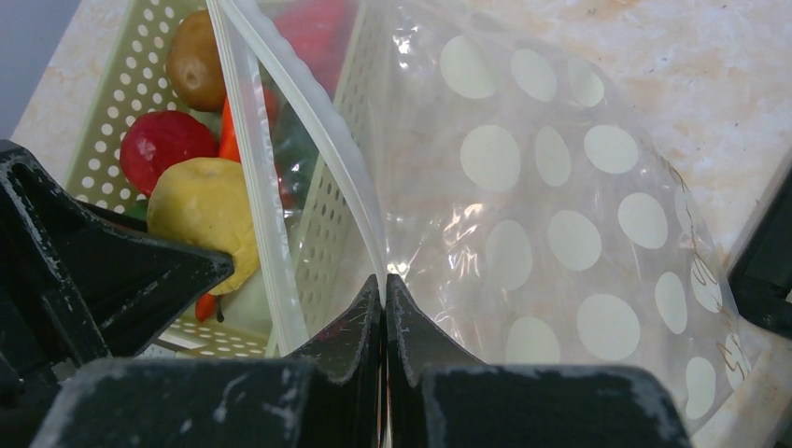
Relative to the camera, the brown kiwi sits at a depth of 33 cm.
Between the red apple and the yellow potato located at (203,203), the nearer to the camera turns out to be the yellow potato.
